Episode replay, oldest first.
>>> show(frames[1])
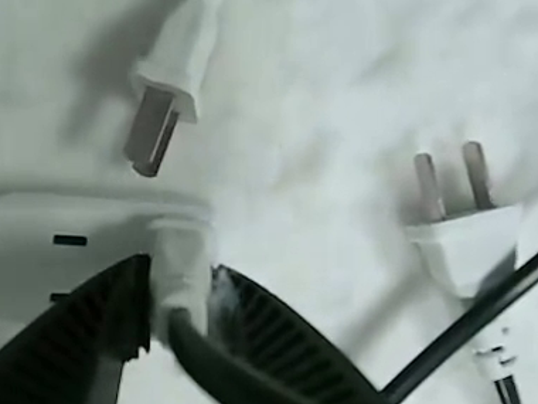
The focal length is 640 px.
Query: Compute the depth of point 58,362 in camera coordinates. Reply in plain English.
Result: Approximately 9.9 centimeters.
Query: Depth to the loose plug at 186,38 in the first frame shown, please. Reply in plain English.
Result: Roughly 12.7 centimeters.
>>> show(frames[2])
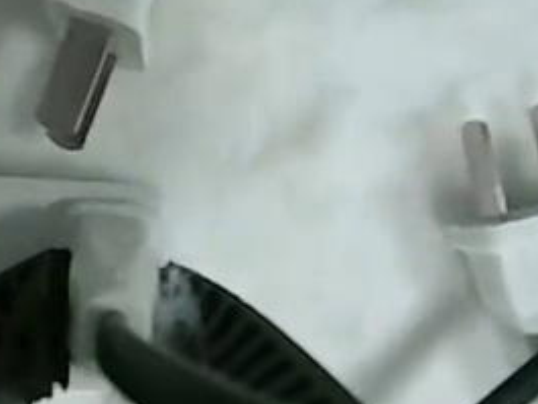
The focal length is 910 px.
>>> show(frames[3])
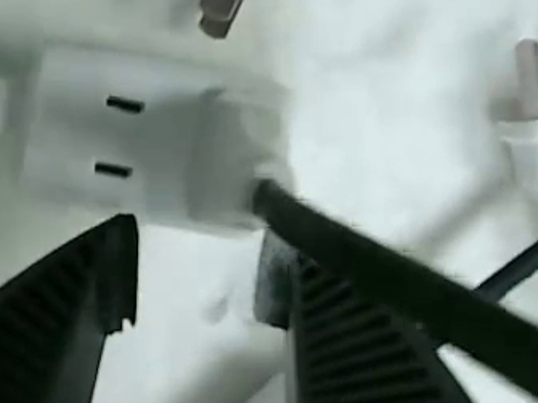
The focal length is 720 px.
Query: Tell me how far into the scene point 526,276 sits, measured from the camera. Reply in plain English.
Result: Close to 14.6 centimeters.
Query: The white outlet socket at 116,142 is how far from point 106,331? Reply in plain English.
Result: About 3.4 centimeters apart.
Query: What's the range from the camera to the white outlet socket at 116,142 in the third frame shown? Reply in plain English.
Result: 13.3 centimeters, roughly.
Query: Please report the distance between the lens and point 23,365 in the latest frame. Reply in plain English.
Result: I'd estimate 9.4 centimeters.
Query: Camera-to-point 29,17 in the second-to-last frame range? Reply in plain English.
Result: Depth: 14.6 centimeters.
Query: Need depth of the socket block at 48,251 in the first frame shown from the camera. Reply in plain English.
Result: The depth is 13.2 centimeters.
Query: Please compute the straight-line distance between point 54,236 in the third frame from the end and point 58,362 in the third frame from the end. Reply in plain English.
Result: About 4.0 centimeters.
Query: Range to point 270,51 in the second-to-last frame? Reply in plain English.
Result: About 15.1 centimeters.
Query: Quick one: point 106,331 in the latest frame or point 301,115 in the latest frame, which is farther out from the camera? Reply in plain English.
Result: It's point 301,115 in the latest frame.
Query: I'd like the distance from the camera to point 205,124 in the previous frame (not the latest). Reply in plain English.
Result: Close to 15.0 centimeters.
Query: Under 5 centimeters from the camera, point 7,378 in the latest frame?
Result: No.
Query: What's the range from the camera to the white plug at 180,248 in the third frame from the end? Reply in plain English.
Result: Estimated at 12.7 centimeters.
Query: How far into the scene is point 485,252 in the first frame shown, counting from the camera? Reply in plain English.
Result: That's 14.2 centimeters.
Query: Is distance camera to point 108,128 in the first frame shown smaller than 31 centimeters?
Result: Yes.
